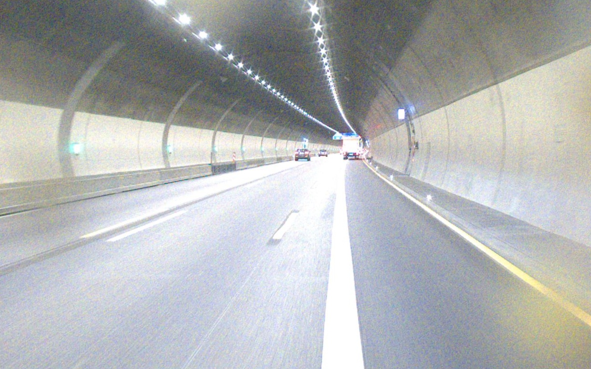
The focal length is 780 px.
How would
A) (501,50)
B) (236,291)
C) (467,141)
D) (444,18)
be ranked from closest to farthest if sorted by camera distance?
1. (236,291)
2. (501,50)
3. (444,18)
4. (467,141)

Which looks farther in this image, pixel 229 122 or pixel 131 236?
pixel 229 122

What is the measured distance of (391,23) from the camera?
28025 millimetres

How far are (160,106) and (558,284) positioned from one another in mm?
44966

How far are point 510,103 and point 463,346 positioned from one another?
12893 millimetres

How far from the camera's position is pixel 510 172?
59.3 feet

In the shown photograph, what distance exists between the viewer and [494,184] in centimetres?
1980

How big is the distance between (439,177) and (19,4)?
16.2 m

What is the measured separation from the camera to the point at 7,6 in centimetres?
2520

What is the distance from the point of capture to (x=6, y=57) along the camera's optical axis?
90.8 feet

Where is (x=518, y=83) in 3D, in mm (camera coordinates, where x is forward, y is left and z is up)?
(16879, -4936, 2139)

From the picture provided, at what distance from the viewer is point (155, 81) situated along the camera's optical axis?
46.6 metres

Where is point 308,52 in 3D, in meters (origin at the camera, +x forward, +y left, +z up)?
(54.23, -0.90, 8.84)

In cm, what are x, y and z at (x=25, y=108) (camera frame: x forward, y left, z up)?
(3167, 1070, 288)

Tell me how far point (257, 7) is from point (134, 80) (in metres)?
8.65

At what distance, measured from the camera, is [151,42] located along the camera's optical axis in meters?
39.2

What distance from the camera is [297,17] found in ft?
131

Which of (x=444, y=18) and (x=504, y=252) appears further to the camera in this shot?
(x=444, y=18)

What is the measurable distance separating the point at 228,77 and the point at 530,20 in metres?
48.6

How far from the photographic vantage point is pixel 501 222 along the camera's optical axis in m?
15.7

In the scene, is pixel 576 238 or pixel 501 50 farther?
pixel 501 50

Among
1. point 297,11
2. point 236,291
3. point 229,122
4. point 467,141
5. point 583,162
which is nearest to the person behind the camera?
point 236,291

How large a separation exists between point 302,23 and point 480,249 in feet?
99.8
